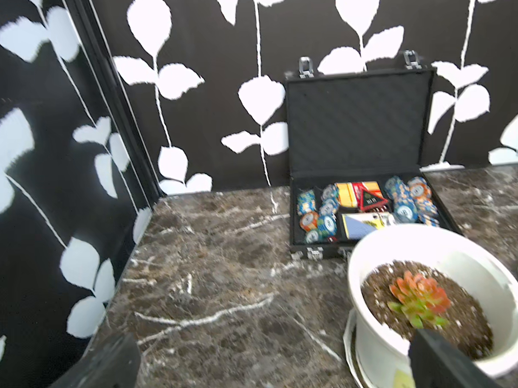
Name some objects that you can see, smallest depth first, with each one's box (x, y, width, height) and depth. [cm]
succulent plant: [388, 271, 64, 57]; 31.2 cm
poker chip: [317, 216, 20, 21]; 52.8 cm
poker chip: [394, 204, 21, 19]; 53.3 cm
poker chip: [415, 200, 23, 17]; 53.4 cm
poker chip: [300, 212, 18, 19]; 54.6 cm
poker chip: [319, 199, 20, 17]; 56.9 cm
poker chip: [408, 177, 23, 24]; 57.8 cm
yellow object: [337, 183, 20, 25]; 59.2 cm
black poker chip case: [286, 51, 174, 209]; 60.2 cm

